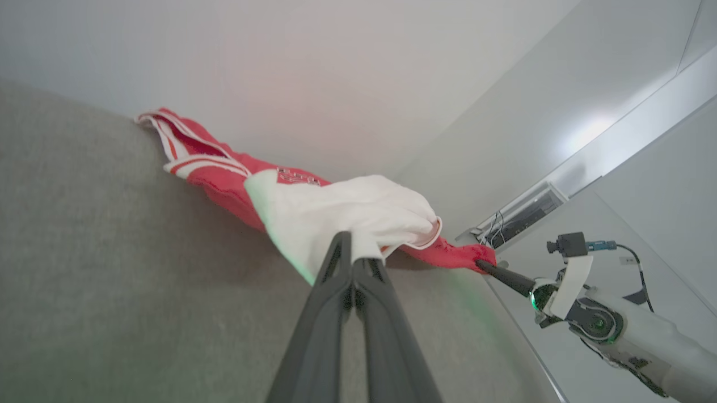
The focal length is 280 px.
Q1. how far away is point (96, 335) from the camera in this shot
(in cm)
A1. 13.8

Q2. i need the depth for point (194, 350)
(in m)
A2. 0.163

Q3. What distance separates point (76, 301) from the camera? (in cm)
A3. 14.2

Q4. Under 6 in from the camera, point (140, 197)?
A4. no

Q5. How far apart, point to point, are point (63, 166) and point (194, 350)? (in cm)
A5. 16.7

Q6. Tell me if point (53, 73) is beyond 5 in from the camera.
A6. yes

